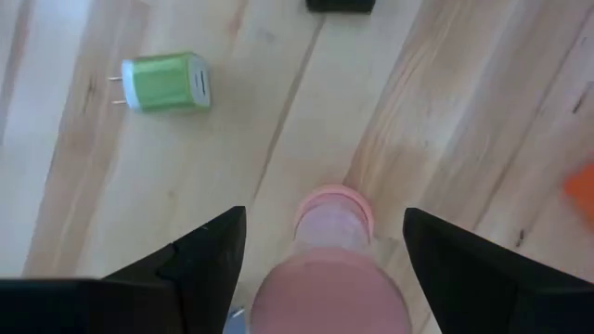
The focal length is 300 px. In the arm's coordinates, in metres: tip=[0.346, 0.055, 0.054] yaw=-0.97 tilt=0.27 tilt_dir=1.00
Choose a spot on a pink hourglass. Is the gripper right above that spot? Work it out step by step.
Pink hourglass: pixel (327, 292)
Going straight down, the gripper lands at: (326, 220)
Gap right in the picture ≈ 0.001 m
Gap up in the picture ≈ -0.008 m
Picture right, in the arm's axes = (cos(yaw), sin(yaw)) = (cos(-0.97), sin(-0.97)) = (0.565, -0.825)
Picture up, in the arm's axes = (-sin(yaw), cos(yaw)) = (0.825, 0.565)
Move = gap right × picture right + gap up × picture up = 0.001 × (0.565, -0.825) + (-0.008) × (0.825, 0.565) = (-0.006, -0.005) m
Goal = tip + move = (0.346, 0.055) + (-0.006, -0.005) = (0.340, 0.050) m
Length of the move = √((-0.006)² + (-0.005)²) = 0.008 m
Lined up (within 0.02 m)? 0.008 < 0.02, so yes
